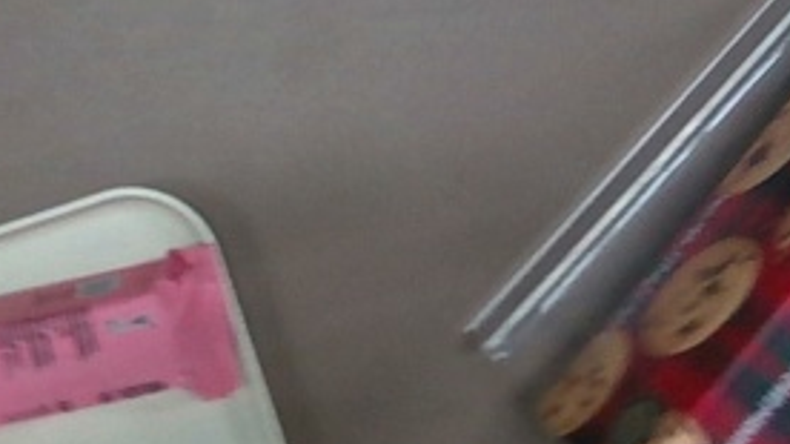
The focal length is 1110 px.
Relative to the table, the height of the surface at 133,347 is 3.8 cm.
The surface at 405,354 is 0.0 cm above the table.
